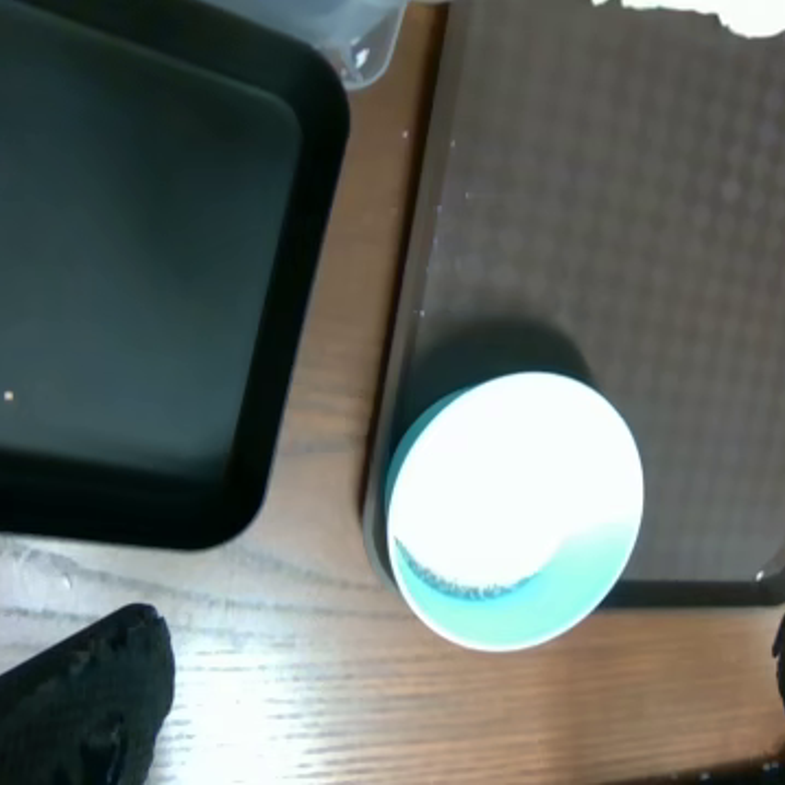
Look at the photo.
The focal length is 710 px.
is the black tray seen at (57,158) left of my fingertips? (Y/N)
Y.
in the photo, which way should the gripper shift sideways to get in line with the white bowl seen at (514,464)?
right
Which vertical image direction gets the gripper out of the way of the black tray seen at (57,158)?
down
